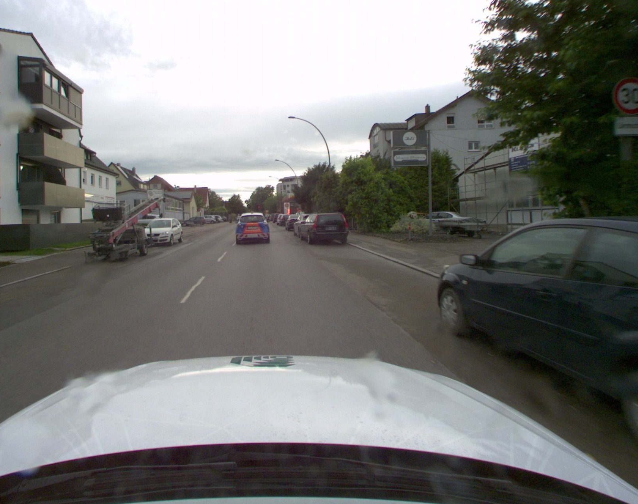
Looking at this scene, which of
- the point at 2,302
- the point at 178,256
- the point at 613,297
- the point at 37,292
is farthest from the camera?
the point at 178,256

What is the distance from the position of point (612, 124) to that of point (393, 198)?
16.9 metres

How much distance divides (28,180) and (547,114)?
82.2 ft

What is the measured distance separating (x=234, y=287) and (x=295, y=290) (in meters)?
1.30

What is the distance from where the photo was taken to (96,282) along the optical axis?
8.70m

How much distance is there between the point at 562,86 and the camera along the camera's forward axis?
6588 millimetres

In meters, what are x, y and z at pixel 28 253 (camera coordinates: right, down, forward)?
(-12.00, 0.12, 14.12)

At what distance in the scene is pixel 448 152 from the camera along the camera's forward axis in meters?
42.1

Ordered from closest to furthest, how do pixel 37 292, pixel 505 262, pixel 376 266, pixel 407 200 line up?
pixel 505 262 < pixel 37 292 < pixel 376 266 < pixel 407 200

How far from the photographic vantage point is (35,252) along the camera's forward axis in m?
14.2

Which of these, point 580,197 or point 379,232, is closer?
point 580,197

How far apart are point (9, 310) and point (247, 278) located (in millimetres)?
4603

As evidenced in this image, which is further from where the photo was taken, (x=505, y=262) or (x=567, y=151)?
(x=567, y=151)

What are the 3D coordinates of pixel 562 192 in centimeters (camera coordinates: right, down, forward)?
(494, -127, 881)

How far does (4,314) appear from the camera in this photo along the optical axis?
5801 millimetres

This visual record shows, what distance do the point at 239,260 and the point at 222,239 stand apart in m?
10.7

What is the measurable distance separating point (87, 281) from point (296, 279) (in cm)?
518

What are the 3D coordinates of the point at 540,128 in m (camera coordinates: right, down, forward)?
(4.10, -2.35, 7.84)

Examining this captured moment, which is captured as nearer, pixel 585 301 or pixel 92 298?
pixel 585 301

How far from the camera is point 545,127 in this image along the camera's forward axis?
319 inches

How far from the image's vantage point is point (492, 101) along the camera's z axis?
25.6 ft

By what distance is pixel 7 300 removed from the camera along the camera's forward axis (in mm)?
6739

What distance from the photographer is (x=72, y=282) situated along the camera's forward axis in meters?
8.79
